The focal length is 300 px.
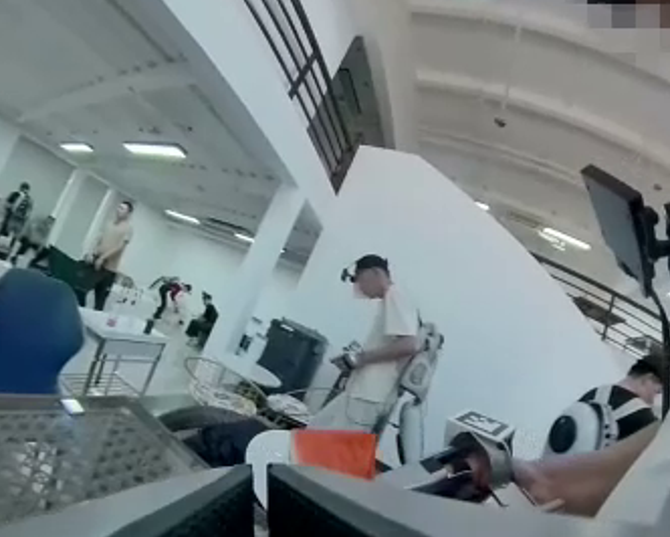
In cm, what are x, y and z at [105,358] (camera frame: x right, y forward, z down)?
(-149.2, 156.5, 56.6)

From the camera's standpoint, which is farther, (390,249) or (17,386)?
(390,249)

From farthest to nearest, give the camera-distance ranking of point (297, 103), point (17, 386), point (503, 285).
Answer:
point (503, 285)
point (297, 103)
point (17, 386)

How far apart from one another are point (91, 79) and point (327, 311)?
3.74 metres

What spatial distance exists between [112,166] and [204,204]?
5.799ft

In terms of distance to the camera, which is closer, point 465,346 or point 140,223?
point 465,346

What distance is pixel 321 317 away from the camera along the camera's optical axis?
3438 millimetres

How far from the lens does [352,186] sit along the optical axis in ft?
13.13

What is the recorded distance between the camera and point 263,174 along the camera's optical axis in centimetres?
362.4

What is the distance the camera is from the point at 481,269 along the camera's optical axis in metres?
3.48

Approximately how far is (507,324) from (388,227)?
5.622 ft

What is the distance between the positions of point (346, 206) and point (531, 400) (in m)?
3.07

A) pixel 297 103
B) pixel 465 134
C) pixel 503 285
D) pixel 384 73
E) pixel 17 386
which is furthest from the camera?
pixel 465 134

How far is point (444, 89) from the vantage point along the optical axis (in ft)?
15.68

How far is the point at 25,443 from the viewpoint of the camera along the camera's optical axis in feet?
1.03

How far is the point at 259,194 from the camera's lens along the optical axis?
4.19 m

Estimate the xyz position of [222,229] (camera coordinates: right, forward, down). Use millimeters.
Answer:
(-1856, 4931, -709)

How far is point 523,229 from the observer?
565.9 centimetres

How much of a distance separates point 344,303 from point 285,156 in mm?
1689

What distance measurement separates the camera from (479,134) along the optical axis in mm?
5276

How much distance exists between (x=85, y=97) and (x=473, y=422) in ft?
14.13

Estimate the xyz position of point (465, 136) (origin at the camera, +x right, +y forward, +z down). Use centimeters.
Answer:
(238.7, 547.2, -238.1)

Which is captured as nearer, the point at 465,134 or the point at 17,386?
the point at 17,386
